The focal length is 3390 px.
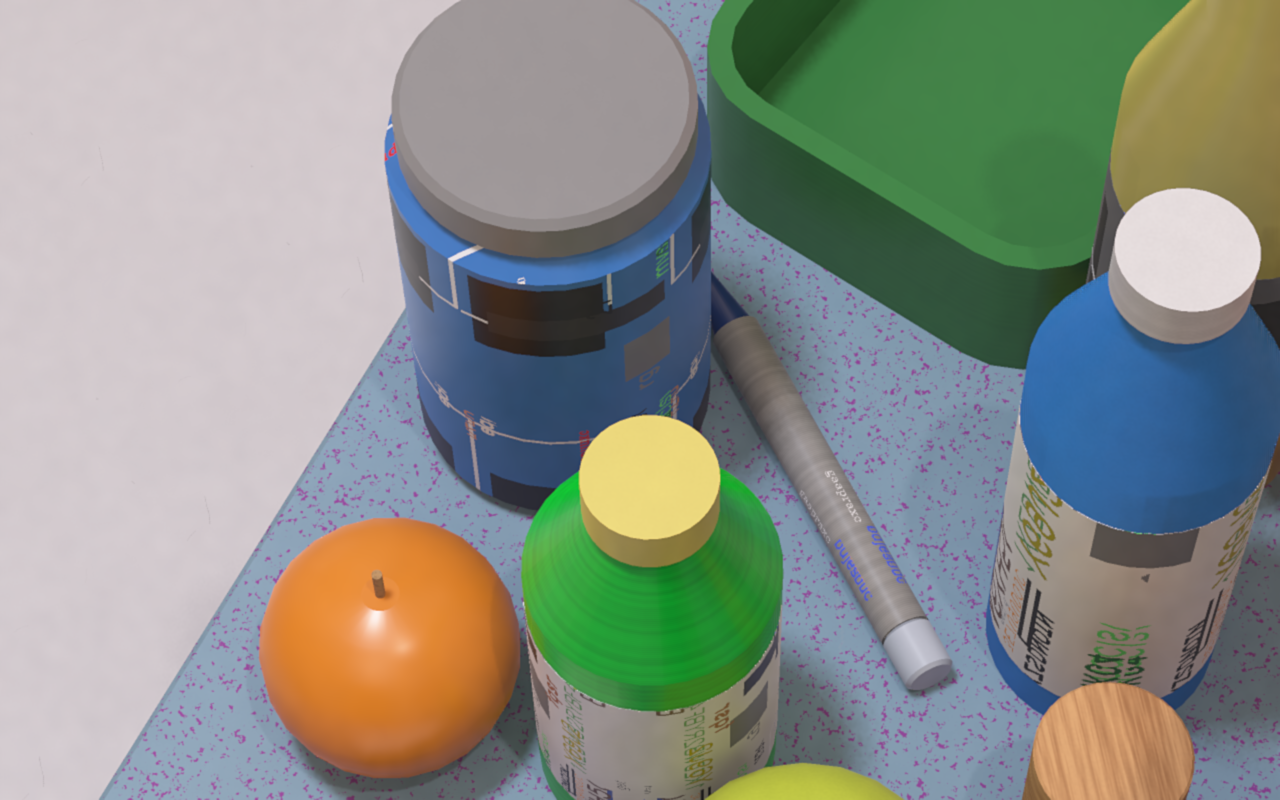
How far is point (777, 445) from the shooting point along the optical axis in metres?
0.872

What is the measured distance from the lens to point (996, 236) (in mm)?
910

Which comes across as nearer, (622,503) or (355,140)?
(622,503)

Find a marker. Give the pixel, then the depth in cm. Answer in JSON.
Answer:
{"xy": [827, 494], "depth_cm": 86.1}

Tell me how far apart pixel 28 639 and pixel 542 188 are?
0.885m

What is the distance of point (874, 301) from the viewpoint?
904mm

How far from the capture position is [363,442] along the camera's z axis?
886mm

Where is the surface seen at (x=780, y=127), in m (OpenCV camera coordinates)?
(0.036, -0.070, 0.872)

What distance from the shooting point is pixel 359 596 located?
79.9cm

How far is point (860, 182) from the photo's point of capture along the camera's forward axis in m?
0.863

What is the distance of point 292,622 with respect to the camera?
0.803 m

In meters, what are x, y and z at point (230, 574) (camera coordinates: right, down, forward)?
(-0.194, 0.083, 1.605)

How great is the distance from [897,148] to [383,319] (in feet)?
2.540

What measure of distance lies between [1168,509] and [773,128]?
18.2 centimetres

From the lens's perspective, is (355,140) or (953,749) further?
(355,140)

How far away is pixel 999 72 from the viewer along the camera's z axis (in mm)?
937

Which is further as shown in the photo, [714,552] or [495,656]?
[495,656]

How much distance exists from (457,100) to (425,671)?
134 mm
